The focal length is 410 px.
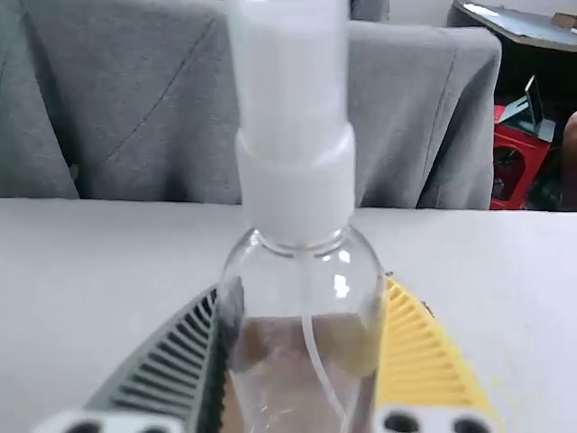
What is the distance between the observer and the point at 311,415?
0.332 feet

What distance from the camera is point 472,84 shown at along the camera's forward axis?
0.393 metres

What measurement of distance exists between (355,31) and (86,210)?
314 millimetres

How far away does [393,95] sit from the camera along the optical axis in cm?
39.4

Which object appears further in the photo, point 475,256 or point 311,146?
point 475,256

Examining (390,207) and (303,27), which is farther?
(390,207)

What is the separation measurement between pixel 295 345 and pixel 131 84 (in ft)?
1.125

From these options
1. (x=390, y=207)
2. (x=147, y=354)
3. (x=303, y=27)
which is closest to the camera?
(x=303, y=27)

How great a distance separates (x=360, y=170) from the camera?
0.447 metres

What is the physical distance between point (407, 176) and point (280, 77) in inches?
16.18

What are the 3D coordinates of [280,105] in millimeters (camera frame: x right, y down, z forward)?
(-2, -21, 74)

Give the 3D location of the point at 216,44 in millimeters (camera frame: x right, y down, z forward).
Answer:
(-62, -148, 348)

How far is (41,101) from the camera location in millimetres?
376

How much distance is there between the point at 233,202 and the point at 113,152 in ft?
0.433

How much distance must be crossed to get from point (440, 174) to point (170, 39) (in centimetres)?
31.1

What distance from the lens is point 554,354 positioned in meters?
0.322

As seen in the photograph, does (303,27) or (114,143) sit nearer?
(303,27)

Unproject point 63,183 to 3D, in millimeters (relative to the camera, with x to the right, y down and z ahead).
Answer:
(-237, -37, 428)

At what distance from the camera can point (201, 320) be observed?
0.339 ft

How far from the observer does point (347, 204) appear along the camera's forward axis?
92 mm

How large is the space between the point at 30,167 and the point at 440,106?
0.414 metres

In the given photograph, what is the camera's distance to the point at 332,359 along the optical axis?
0.314 feet

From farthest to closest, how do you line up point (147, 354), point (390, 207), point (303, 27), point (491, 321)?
1. point (390, 207)
2. point (491, 321)
3. point (147, 354)
4. point (303, 27)
